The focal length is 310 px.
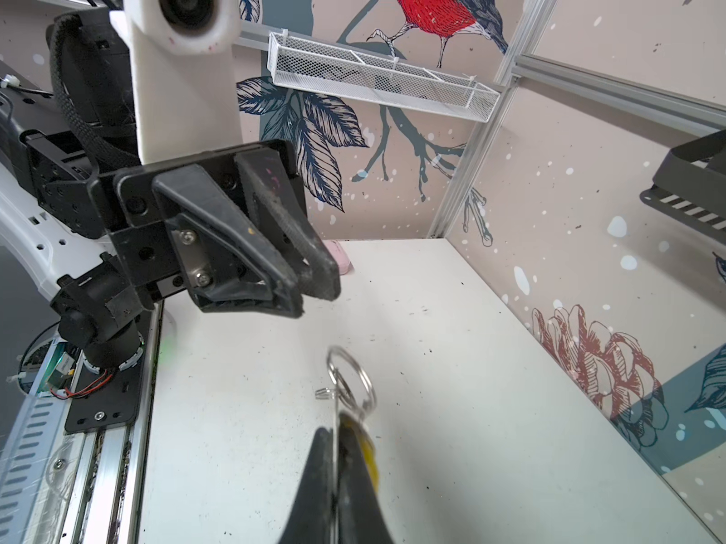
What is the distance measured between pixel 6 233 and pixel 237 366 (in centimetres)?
29.5

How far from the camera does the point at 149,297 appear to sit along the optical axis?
0.484 ft

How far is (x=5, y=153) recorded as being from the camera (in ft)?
0.695

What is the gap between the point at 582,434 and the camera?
0.538 metres

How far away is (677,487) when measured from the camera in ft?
1.746

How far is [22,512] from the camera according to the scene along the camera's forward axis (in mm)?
275

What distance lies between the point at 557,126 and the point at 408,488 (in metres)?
0.688

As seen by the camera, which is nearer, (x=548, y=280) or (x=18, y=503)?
(x=18, y=503)

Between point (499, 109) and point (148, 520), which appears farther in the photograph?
point (499, 109)

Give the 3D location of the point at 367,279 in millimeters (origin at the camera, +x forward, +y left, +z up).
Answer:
(681, -7, -15)

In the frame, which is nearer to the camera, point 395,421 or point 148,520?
point 148,520

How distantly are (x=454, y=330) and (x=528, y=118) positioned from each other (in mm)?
472

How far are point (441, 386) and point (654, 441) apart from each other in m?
0.360

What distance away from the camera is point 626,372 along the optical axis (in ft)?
1.925

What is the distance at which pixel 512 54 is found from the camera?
69.6 centimetres

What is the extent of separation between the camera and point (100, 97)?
0.534ft

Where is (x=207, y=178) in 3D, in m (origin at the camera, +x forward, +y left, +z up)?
(0.127, 0.068, 0.038)
